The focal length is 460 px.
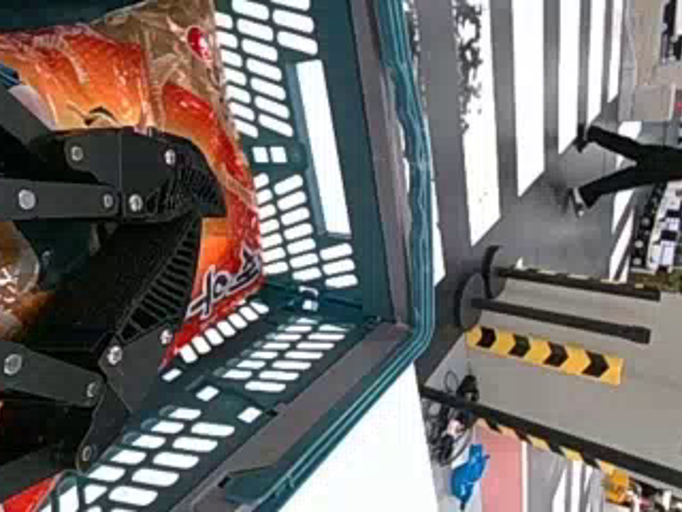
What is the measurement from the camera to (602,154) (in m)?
4.84

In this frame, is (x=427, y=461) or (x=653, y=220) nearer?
(x=427, y=461)

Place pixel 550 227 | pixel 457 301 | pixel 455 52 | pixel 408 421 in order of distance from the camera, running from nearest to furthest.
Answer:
pixel 408 421, pixel 455 52, pixel 457 301, pixel 550 227

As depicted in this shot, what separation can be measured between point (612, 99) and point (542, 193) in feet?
8.11

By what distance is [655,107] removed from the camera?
17.167 ft

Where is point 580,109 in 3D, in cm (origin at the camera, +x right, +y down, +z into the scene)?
(209.6, -127.9, 388.6)

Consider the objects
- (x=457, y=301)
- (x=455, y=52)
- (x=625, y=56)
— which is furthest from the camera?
(x=625, y=56)

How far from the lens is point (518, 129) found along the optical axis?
2811mm

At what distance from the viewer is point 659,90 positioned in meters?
5.20

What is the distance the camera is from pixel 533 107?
2962 millimetres

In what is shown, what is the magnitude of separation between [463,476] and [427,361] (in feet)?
3.06

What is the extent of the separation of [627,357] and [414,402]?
2079 millimetres

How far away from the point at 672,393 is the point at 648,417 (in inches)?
7.62

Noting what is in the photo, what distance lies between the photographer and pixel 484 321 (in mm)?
2595

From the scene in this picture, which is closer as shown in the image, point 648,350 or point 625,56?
point 648,350

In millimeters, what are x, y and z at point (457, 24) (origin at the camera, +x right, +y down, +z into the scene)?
(524, -1043, 2037)

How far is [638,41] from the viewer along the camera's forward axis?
17.589 feet

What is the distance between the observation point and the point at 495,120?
2.51 m

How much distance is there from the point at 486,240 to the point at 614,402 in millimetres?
1069

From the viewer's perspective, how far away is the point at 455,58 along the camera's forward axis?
6.760 feet

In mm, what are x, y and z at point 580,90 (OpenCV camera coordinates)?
(2049, -1414, 3796)

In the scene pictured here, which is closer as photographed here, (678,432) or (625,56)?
(678,432)

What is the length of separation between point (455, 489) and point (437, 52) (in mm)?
2407
